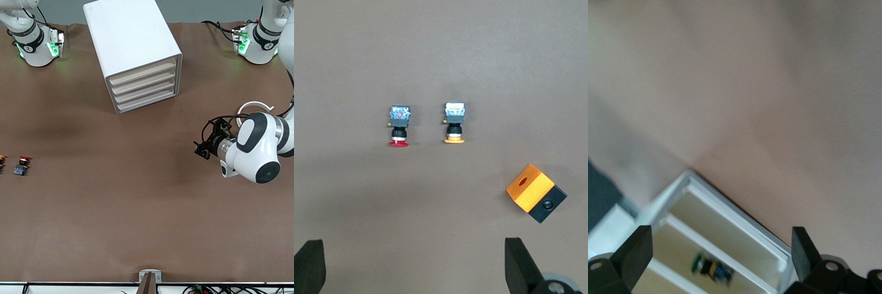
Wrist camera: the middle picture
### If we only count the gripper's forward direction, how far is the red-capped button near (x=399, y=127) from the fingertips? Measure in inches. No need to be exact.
17

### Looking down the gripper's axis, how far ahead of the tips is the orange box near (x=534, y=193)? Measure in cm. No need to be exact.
37

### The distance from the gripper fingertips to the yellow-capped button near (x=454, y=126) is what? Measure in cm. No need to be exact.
43

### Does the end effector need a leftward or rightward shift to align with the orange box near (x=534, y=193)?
right

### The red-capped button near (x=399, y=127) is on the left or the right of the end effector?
left

